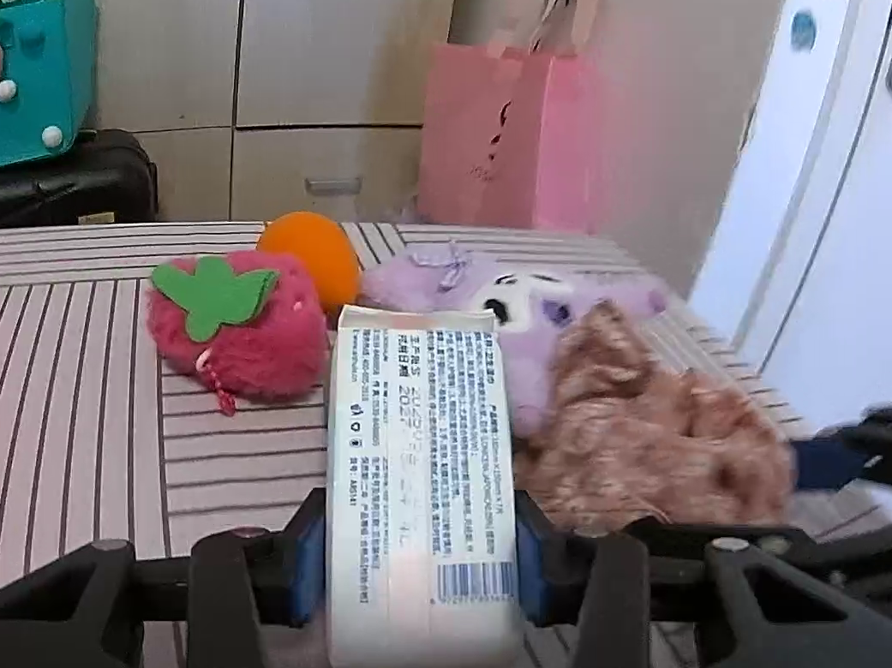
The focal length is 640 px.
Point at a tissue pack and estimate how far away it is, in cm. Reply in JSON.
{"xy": [418, 477], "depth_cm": 14.1}
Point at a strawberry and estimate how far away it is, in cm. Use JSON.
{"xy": [235, 327], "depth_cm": 19.9}
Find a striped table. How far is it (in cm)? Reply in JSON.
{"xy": [44, 407], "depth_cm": 19.2}
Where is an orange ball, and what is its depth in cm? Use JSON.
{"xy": [310, 254], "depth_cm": 24.6}
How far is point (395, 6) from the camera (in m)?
0.913
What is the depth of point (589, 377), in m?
0.197
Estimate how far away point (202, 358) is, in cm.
19.8
